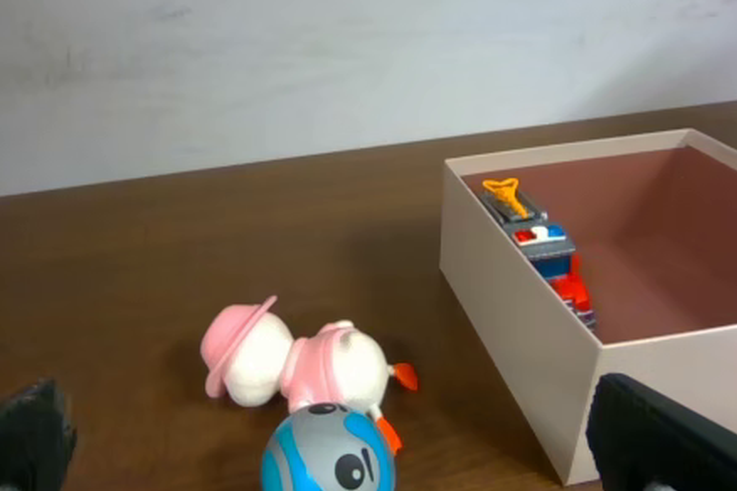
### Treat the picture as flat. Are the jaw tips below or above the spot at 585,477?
above

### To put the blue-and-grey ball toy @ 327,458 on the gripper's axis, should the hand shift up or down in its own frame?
down

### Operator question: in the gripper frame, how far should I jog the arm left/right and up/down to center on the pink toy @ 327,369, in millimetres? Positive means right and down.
(-4, 126)

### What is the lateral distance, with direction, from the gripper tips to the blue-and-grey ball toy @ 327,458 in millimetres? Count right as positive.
-3

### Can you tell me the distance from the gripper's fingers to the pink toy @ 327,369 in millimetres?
194

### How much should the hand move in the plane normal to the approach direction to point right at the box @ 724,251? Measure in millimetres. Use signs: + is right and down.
(267, 115)

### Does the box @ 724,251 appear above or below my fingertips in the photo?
above

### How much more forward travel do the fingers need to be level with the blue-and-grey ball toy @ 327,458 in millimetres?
83

